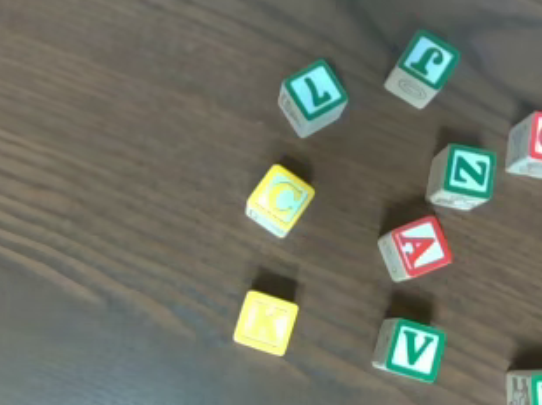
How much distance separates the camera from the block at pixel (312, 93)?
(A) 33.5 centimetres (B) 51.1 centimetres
A
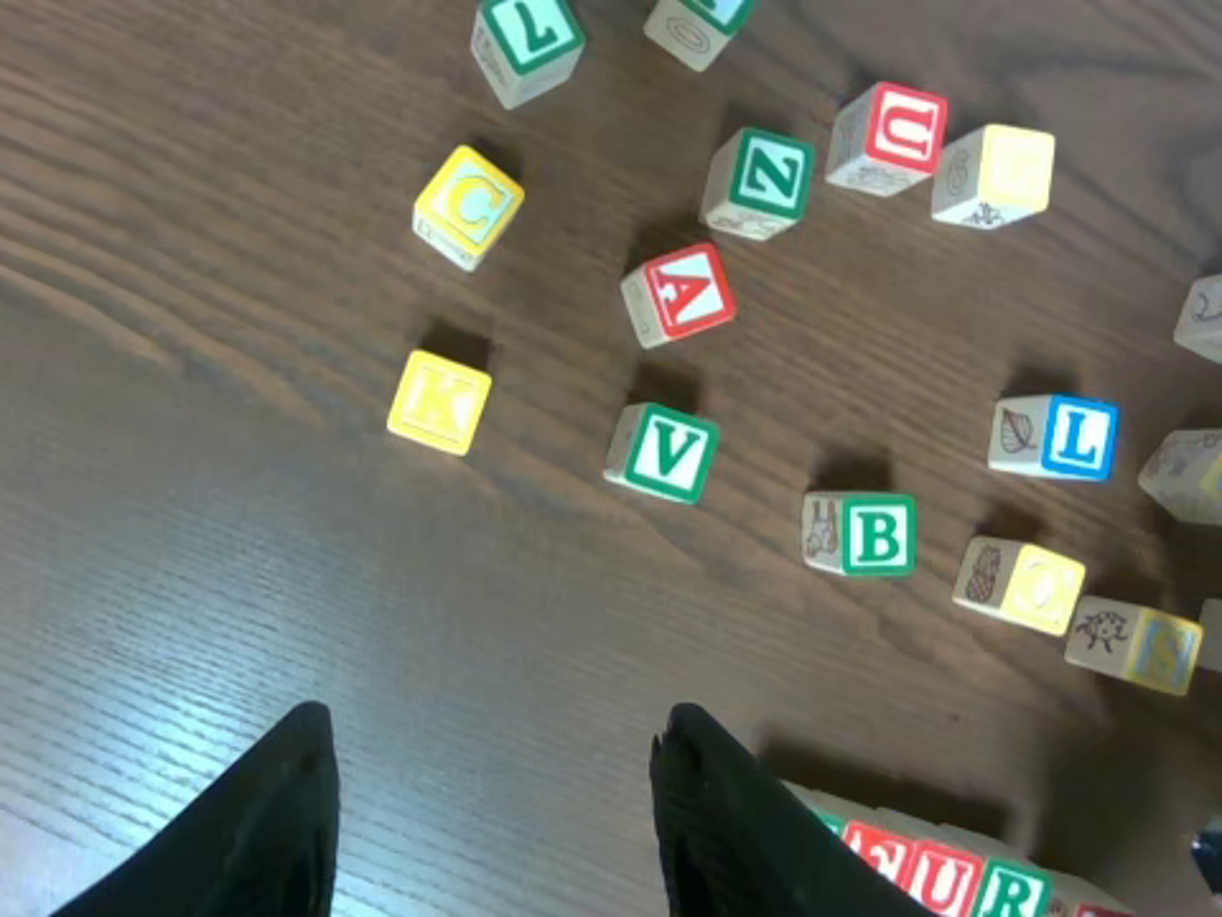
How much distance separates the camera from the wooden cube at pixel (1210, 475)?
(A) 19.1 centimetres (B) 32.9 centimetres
B
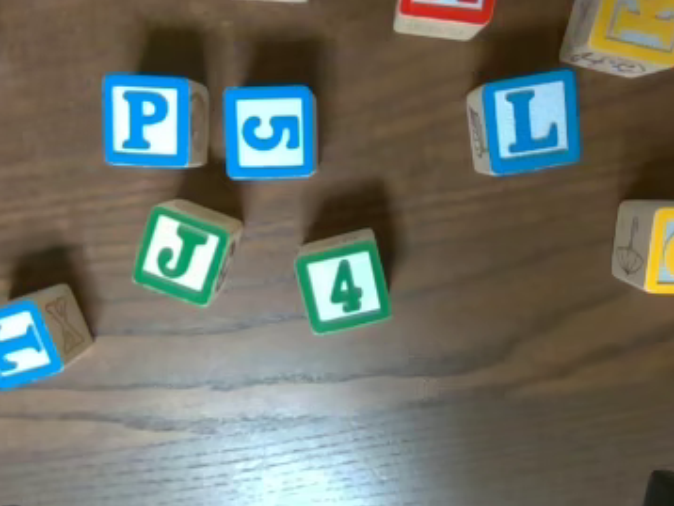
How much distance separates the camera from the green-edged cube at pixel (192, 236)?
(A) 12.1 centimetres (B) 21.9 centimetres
B
